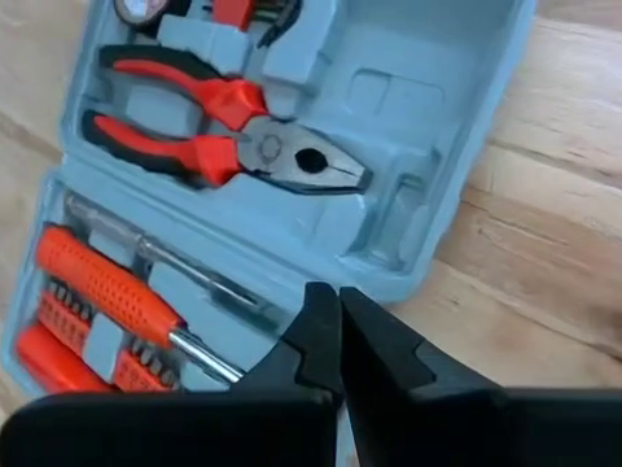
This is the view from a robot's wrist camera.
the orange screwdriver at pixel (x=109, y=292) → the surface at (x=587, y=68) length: 20.2cm.
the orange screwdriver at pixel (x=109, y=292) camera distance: 18.7cm.
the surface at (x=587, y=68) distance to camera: 13.4cm.
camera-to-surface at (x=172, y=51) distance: 18.6cm.
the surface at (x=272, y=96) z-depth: 16.5cm.
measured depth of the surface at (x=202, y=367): 16.5cm.
